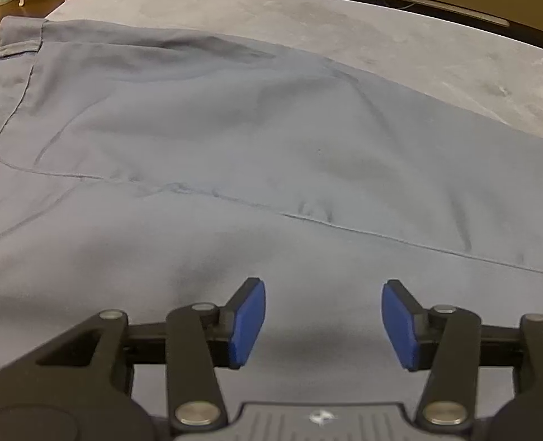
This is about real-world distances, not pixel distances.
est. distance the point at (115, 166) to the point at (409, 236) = 19.6 centimetres
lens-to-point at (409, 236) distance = 24.1 centimetres
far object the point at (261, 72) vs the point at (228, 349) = The point at (261, 72)
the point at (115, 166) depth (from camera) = 27.1 centimetres
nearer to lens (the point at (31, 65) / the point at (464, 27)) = The point at (31, 65)
